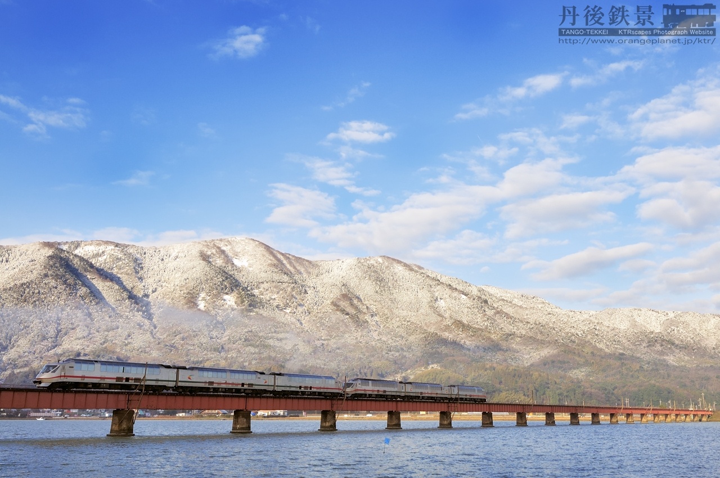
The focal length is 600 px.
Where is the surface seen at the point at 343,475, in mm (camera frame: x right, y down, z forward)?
(-1646, 23459, 60000)

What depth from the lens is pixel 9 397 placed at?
74938 millimetres

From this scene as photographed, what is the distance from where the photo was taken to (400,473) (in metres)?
62.3

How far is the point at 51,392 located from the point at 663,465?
7854cm

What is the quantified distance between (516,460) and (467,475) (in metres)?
17.4

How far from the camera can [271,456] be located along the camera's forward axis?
74.1 m

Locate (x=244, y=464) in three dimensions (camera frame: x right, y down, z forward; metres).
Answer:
(-12.38, 24.31, 65.12)

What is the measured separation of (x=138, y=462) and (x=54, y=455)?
15.2 m

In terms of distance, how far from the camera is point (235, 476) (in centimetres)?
5659

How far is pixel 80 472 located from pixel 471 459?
4585 cm

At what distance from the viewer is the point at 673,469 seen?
237 feet

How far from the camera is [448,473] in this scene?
208 feet

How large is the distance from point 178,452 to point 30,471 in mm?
21170

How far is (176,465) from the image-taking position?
64.3m

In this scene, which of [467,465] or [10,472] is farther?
[467,465]

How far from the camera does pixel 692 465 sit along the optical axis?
251 feet

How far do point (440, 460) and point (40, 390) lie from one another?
170ft

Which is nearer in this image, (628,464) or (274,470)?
(274,470)

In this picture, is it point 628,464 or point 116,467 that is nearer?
point 116,467

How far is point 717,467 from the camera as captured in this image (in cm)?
7412

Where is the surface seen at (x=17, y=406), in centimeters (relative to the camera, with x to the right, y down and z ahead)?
(-4289, 2097, 7581)
